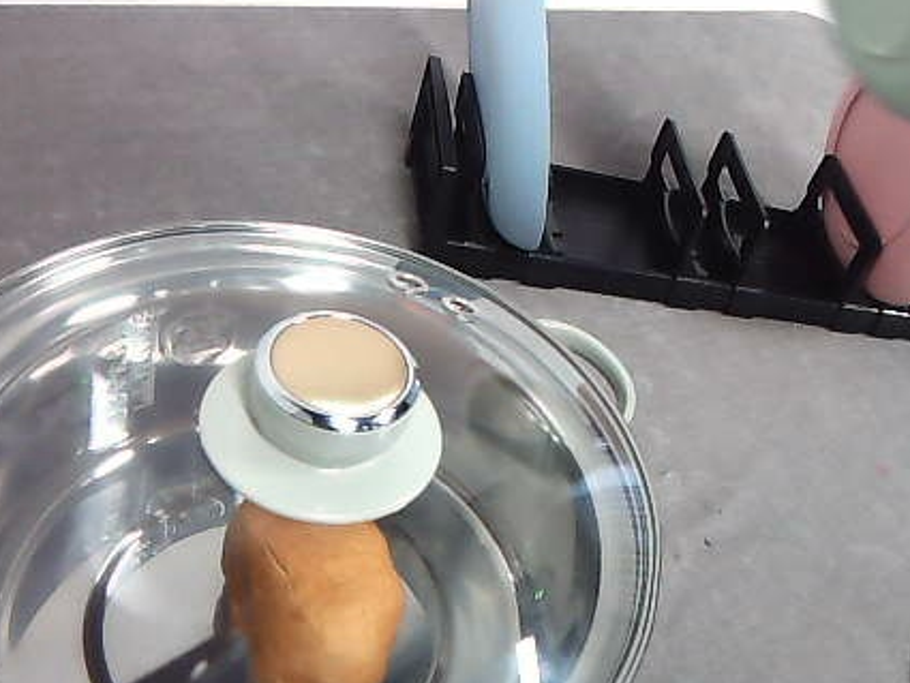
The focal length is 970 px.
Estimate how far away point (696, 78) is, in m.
0.94
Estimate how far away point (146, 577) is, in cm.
39.5
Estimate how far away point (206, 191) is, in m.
0.60
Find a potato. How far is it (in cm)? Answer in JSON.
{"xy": [317, 594], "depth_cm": 33.6}
